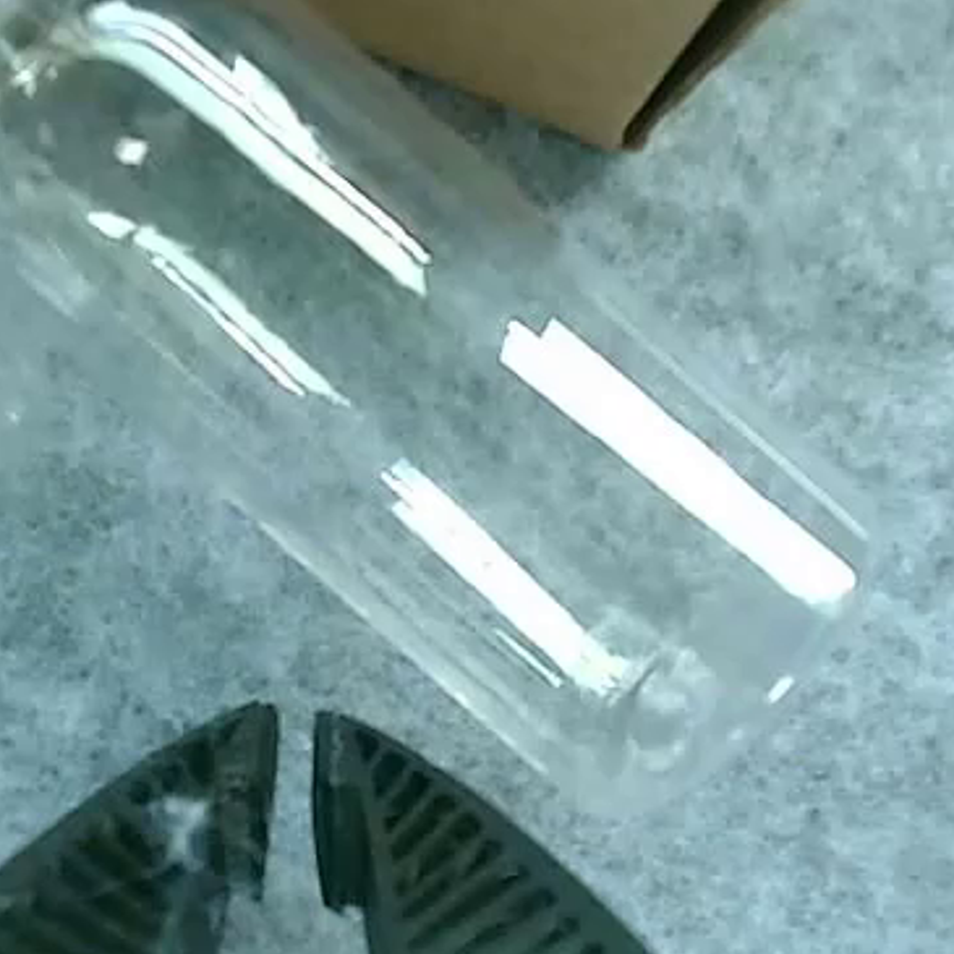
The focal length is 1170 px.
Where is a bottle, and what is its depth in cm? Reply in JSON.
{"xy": [273, 252], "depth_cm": 13.8}
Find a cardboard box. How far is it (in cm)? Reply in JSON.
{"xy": [578, 9], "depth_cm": 11.7}
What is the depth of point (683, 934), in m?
0.135
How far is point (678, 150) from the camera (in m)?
0.144
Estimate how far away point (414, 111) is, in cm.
14.1
